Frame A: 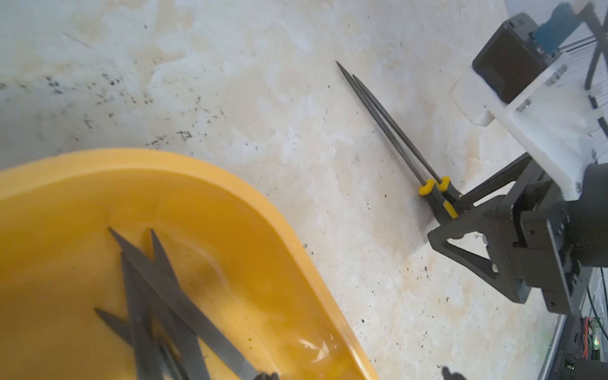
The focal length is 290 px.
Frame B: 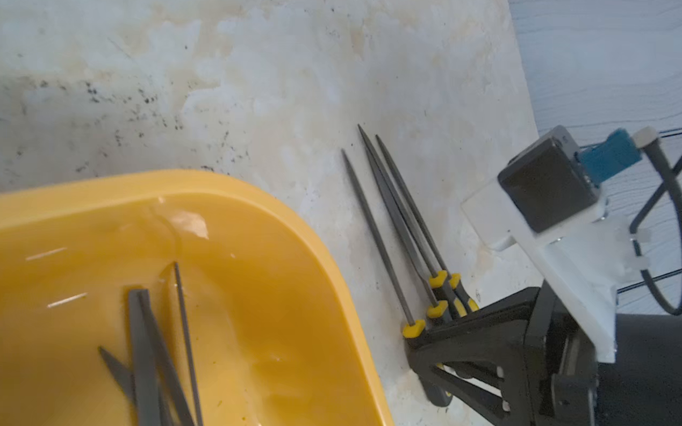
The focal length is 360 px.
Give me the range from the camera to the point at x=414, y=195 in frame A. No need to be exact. 24cm
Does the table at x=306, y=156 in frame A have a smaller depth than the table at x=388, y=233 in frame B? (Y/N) Y
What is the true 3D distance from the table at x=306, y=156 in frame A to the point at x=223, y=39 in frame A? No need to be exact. 8cm
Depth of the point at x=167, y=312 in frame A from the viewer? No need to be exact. 13cm
